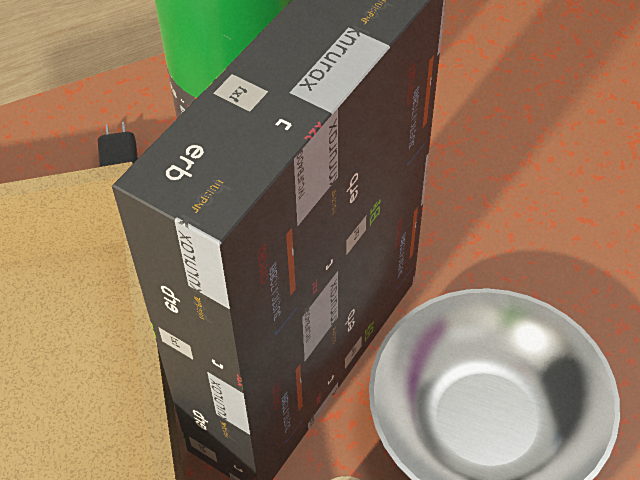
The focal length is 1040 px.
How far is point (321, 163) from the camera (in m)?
0.48
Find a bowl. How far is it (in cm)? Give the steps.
Pixel: (493, 391)
Edge pixels: (370, 384), (615, 384)
Size in pixels = 615 - 370 = 245 px
Physical size: about 15.1 cm
Depth = focal length * physical size / size in pixels = 1040 * 15.1 / 245 = 64.1 cm
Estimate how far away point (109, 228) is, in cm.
74.0
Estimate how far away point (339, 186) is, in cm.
51.2
